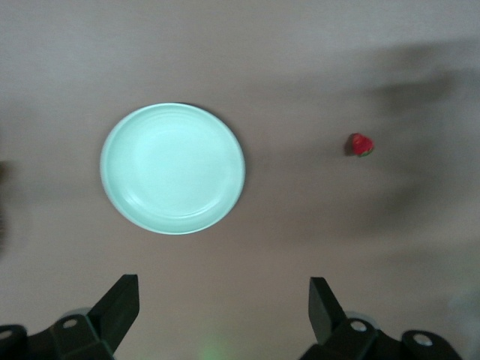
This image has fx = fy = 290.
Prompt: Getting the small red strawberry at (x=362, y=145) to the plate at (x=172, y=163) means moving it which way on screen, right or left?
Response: left

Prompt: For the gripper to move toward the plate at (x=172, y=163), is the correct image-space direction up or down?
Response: up

